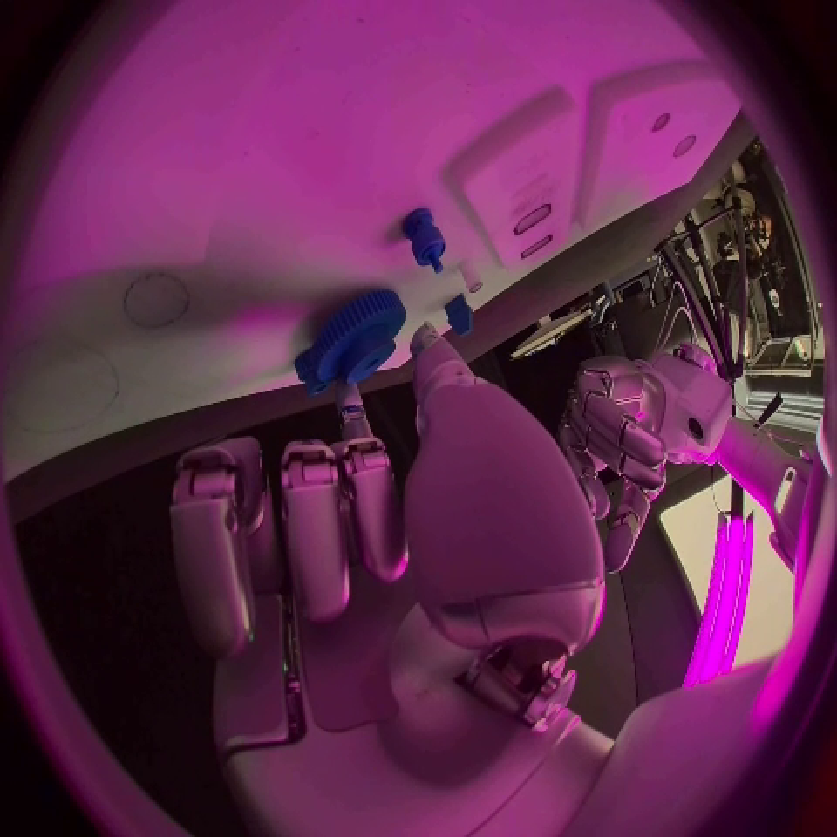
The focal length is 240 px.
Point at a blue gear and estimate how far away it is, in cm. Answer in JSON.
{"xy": [358, 339], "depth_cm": 12.5}
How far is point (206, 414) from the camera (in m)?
0.139
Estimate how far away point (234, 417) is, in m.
0.175
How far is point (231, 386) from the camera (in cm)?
12.2
